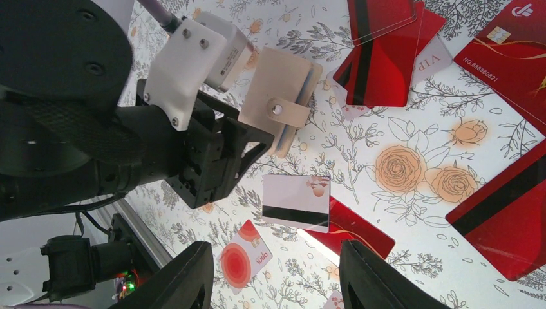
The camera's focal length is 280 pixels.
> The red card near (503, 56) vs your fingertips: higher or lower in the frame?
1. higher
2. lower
1
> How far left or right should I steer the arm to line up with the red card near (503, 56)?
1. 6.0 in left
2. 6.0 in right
2
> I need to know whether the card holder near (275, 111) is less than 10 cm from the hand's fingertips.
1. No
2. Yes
1
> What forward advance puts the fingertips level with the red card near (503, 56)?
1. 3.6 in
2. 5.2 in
2
